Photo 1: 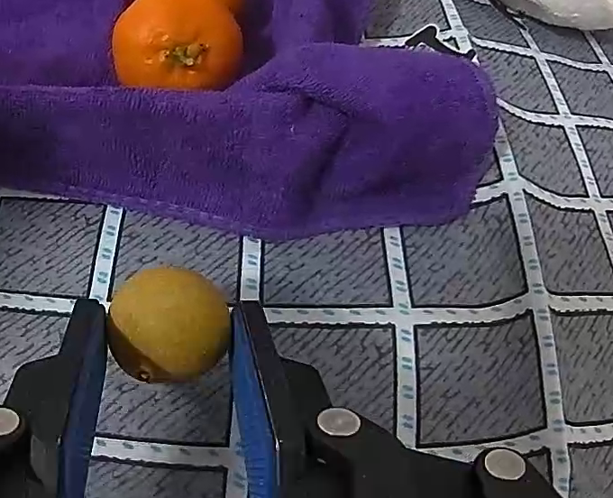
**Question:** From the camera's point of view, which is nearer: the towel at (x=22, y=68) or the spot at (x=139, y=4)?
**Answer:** The spot at (x=139, y=4)

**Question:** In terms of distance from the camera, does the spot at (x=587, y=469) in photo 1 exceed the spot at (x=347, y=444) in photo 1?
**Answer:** Yes

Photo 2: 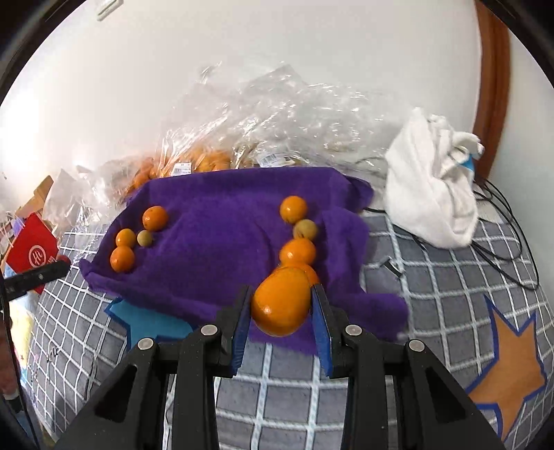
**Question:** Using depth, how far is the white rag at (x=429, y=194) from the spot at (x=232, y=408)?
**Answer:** 0.273 m

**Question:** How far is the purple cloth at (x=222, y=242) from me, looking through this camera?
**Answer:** 0.250 m

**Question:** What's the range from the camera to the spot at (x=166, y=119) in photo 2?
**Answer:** 0.335 m

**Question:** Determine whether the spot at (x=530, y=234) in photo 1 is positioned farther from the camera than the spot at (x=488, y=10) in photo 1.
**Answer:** No

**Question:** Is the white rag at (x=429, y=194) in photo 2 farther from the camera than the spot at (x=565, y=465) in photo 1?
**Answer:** Yes

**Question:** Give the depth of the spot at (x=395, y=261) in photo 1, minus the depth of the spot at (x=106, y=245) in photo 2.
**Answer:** -0.078 m

